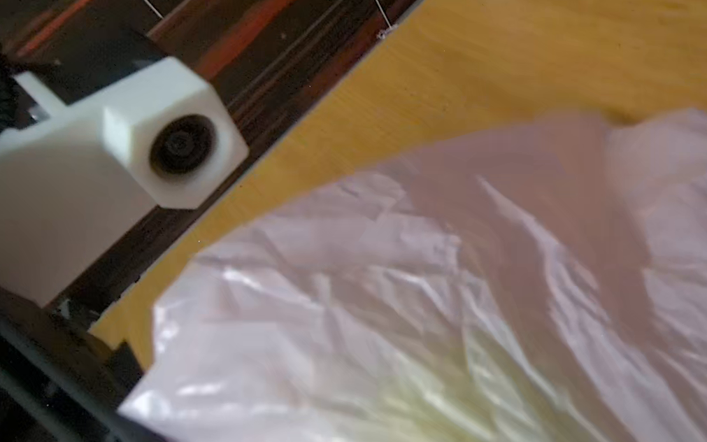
What depth does the camera see point (400, 12) at?
Answer:
Approximately 26.8 in.
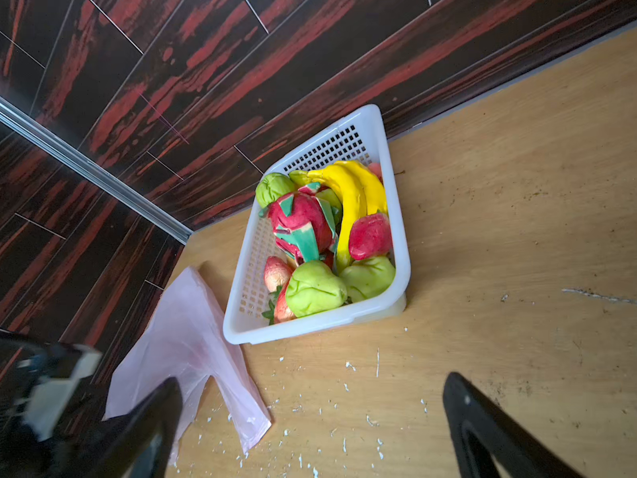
What depth does the camera see point (344, 231) at?
Answer:
Approximately 14.6 in.
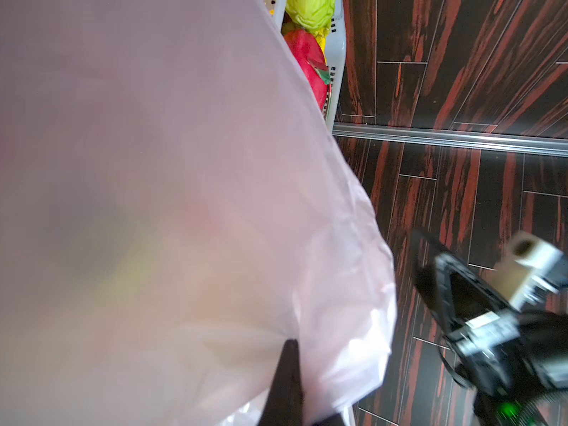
What depth does the camera see point (447, 242) at?
Answer:
Approximately 26.5 in.
